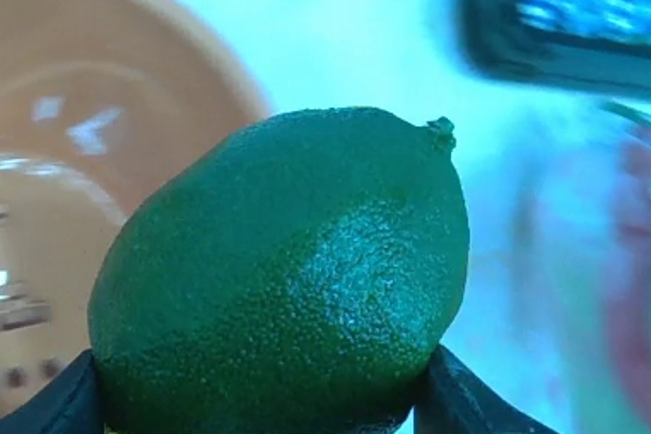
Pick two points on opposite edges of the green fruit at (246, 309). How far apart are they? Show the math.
True span ≈ 6.7 cm
Edge pixels: (91, 334), (466, 274)
Span in pixels = √((466 - 91)² + (334 - 274)²) = 380 px
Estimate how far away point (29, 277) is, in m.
0.337
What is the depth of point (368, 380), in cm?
12.0
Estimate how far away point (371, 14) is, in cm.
45.3
